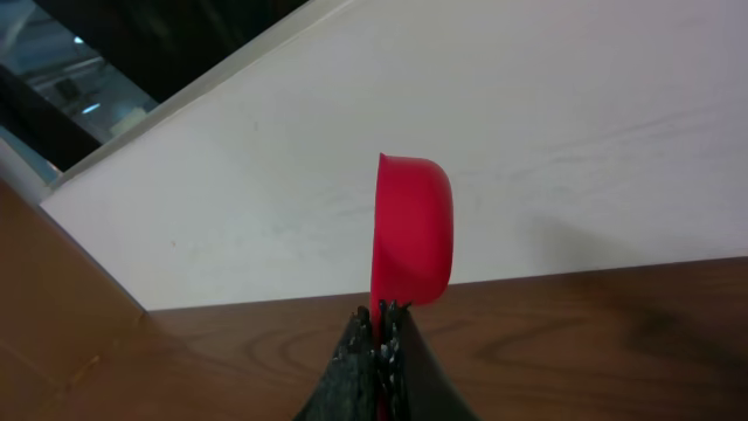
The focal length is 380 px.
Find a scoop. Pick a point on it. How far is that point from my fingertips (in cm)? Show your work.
Where the fingertips would meet: pixel (369, 347), depth ≈ 9.5 cm
Scoop: pixel (411, 261), depth ≈ 10.4 cm
Forward = object depth - fingertip depth = 10.4 - 9.5 = 0.9 cm
Right of the fingertips ≈ 1.2 cm
Down from the fingertips ≈ -2.0 cm
Total distance = √(forward² + right² + down²) = √(0.9² + 1.2² + (-2.0)²) = 2.5 cm
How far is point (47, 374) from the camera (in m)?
0.810
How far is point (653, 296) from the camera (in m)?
0.357
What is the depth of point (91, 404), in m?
0.722
